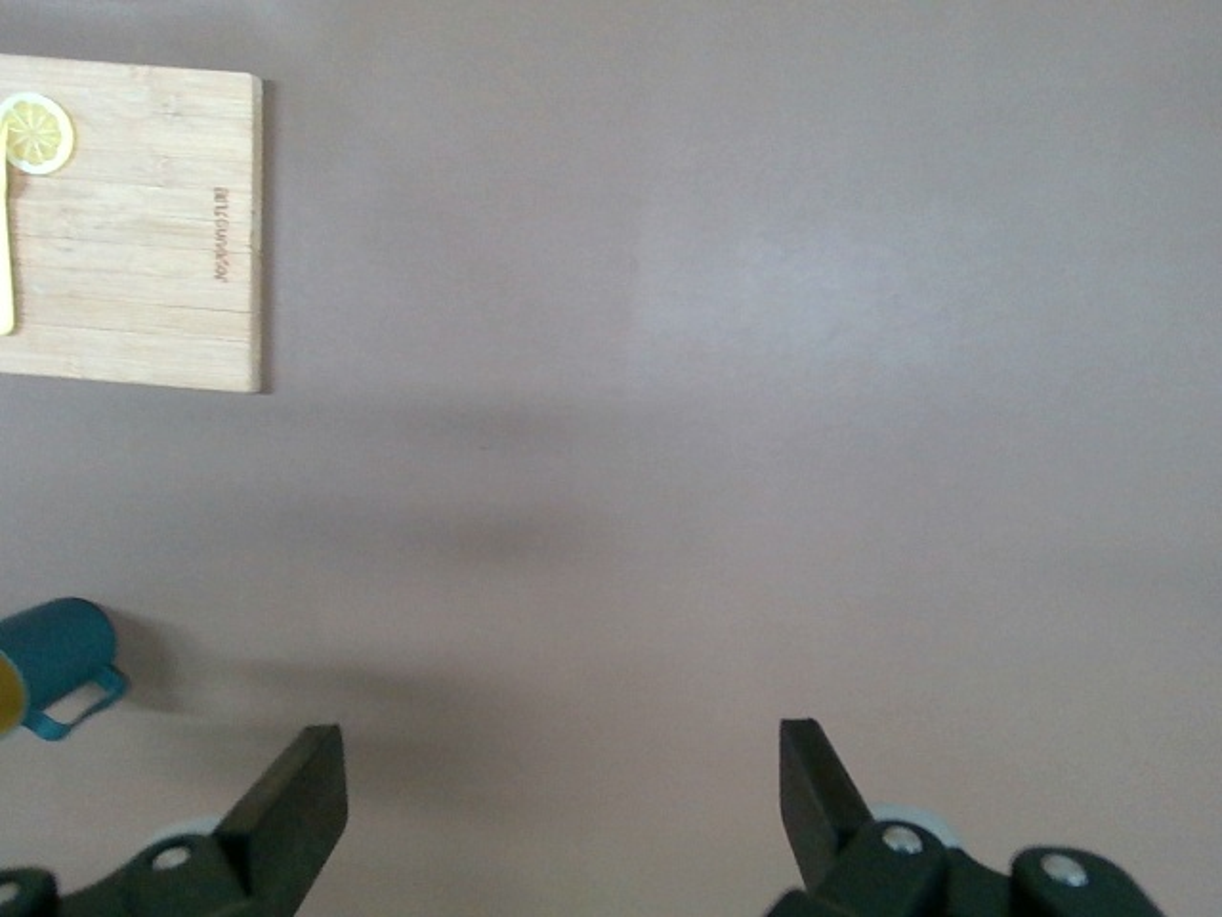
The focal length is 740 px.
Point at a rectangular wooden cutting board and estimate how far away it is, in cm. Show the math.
Location: (134, 239)
Endpoints: (130, 65), (130, 381)
Span in the image = 381 - 65 = 316 px
Actual span ≈ 23.4 cm
Depth = focal length × actual span / span in the image = 740 × 23.4 / 316 = 54.8 cm
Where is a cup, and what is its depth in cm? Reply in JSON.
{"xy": [58, 648], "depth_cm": 57.2}
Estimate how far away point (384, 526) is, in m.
0.607
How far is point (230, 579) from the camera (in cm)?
62.3
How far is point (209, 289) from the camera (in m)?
0.563
